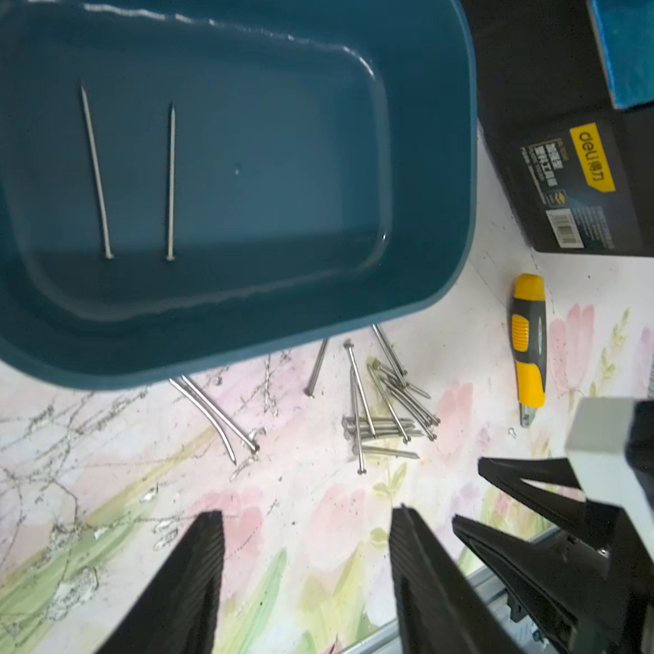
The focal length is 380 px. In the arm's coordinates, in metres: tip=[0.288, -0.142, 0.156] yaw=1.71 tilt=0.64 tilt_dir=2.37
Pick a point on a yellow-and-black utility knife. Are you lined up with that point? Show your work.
Yellow-and-black utility knife: pixel (527, 338)
Going straight down, the gripper lands at: (182, 392)
Offset right in the image ≈ 0.313 m
Offset up in the image ≈ 0.008 m
Image right, in the arm's axes = (cos(yaw), sin(yaw)) = (cos(1.71), sin(1.71)) = (-0.139, 0.990)
Image up, in the arm's axes = (-sin(yaw), cos(yaw)) = (-0.990, -0.139)
Move = offset right * image right + offset up * image up = 0.313 * (-0.139, 0.990) + 0.008 * (-0.990, -0.139) = (-0.051, 0.309) m
Goal = tip + move = (0.288, -0.142) + (-0.051, 0.309) = (0.237, 0.167) m
Distance to move = sqrt((-0.051)^2 + 0.309^2) = 0.313 m
Lined up (within 0.02 m)? 0.313 >= 0.02, so no
